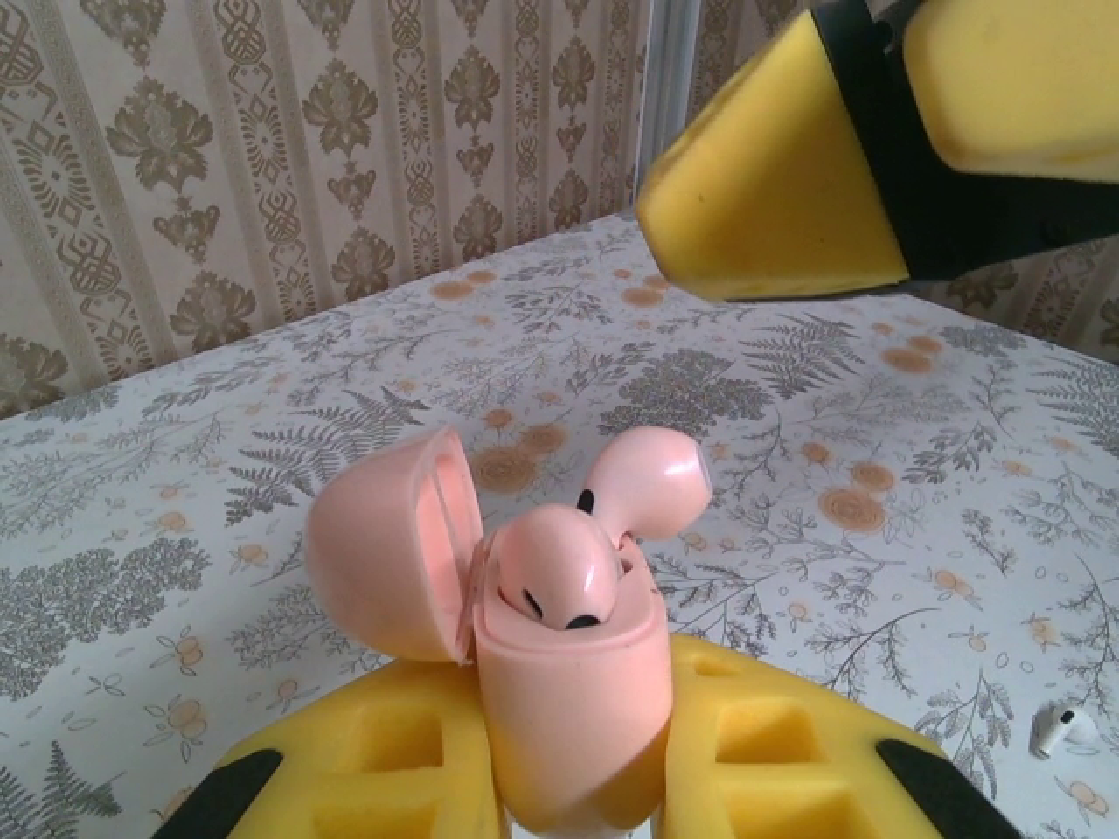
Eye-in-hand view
For a two-finger grasp, how wide is the earbud @ (556, 560) in cm? Answer in JSON. Answer: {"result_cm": 1.2}
Measure the lid @ (394, 528) to the pink charging case @ (577, 700), straight line. (Unit: cm) Answer in JSON. Answer: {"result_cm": 2.3}
